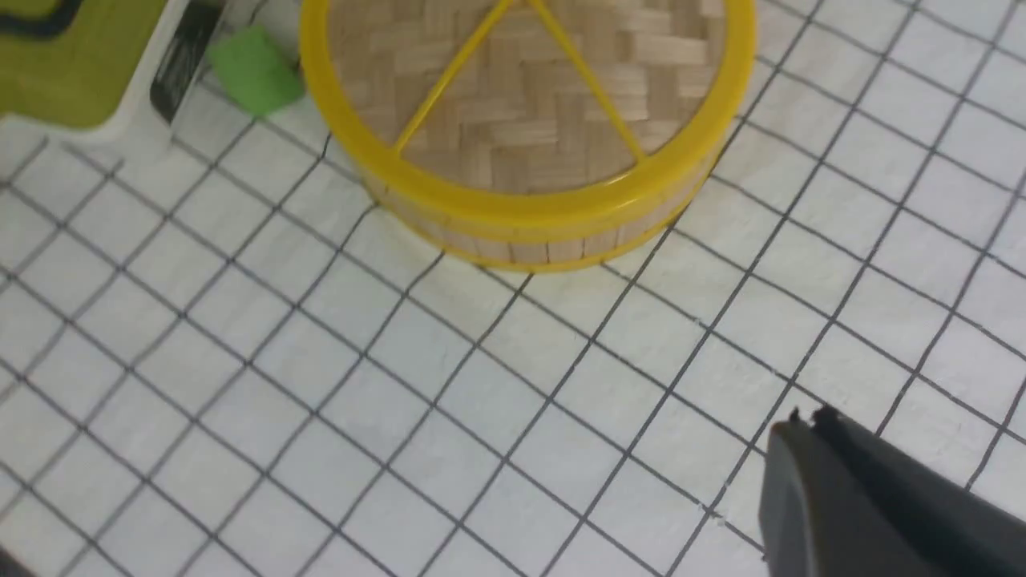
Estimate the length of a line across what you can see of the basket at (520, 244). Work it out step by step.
Real size ~ 18.6 cm
Edge pixels: (333, 136), (727, 136)
Size in the image = 727 - 333 = 394 px
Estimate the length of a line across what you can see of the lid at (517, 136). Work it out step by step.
Real size ~ 18.5 cm
Edge pixels: (334, 136), (726, 136)
Size in the image = 726 - 334 = 392 px
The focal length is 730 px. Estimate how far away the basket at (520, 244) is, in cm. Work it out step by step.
Distance from the camera = focal length * real size / size in the image = 730 * 18.6 / 394 = 34.5 cm
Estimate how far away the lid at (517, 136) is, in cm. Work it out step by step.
Distance from the camera = focal length * real size / size in the image = 730 * 18.5 / 392 = 34.5 cm
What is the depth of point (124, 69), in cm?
37.0
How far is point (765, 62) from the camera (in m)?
0.43
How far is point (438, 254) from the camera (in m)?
0.41
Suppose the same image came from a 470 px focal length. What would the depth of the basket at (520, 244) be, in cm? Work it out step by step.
Distance from the camera = focal length * real size / size in the image = 470 * 18.6 / 394 = 22.2 cm
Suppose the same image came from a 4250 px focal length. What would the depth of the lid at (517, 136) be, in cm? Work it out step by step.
Distance from the camera = focal length * real size / size in the image = 4250 * 18.5 / 392 = 200.6 cm
